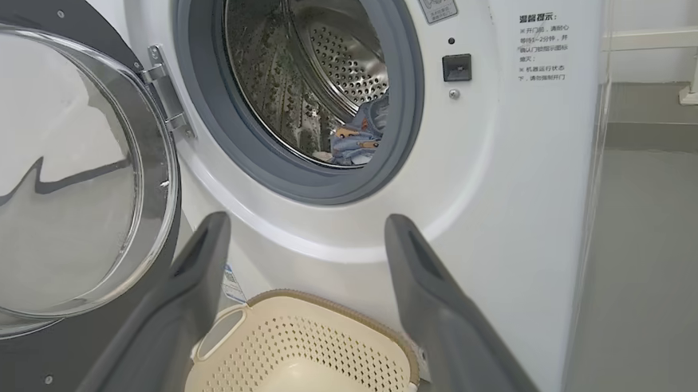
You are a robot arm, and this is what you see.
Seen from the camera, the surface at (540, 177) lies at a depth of 31.7 cm.
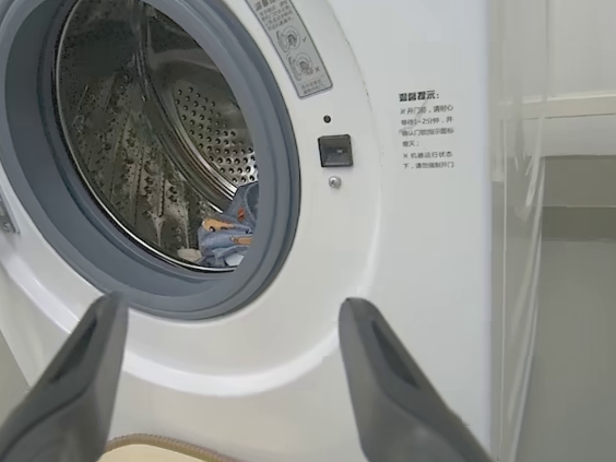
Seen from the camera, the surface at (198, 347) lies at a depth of 50.4 cm.
